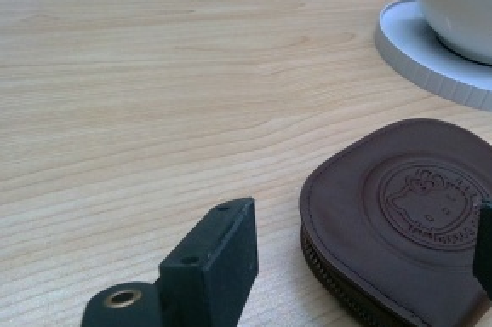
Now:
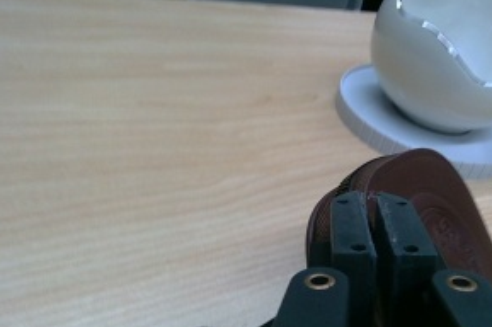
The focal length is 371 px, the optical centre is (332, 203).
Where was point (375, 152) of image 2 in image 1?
[422, 89]
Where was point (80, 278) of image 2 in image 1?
[141, 217]
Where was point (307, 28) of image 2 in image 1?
out of view
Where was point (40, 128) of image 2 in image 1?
[83, 77]
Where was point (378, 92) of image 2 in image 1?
[422, 26]
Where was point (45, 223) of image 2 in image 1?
[100, 166]
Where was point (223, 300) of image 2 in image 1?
[282, 236]
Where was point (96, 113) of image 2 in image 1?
[134, 60]
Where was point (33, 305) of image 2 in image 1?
[100, 242]
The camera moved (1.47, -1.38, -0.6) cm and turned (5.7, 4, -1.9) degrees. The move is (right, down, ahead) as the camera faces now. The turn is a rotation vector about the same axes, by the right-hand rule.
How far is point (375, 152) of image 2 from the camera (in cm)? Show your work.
In image 1: (422, 89)
Lens distortion: small
Without the rotation = (422, 89) rotated by (-5.7, -4, 1.9) degrees = (396, 132)
Disparity in x = 396 − 375 = 21 px
Pixels from centre = 396 − 332 = 64 px
Depth = (focal length × move right − pixels from centre × move ahead) ÷ disparity = (371 × 1.47 − 64 × (-0.6)) ÷ 21 = (545.37 − (-38.4)) ÷ 21 = 583.77 ÷ 21 = 27.8 cm
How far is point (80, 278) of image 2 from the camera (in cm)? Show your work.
In image 1: (141, 217)
Lens distortion: small
Without the rotation = (141, 217) rotated by (-5.7, -4, 1.9) degrees = (104, 248)
Disparity in y = 248 − 278 = -30 px
Pixels from centre = 248 − 203 = 45 px
Depth = (focal length × move down − pixels from centre × move ahead) ÷ disparity = (371 × (-1.38) − 45 × (-0.6)) ÷ (-30) = (-511.98 − (-27)) ÷ (-30) = -484.98 ÷ (-30) = 16.2 cm
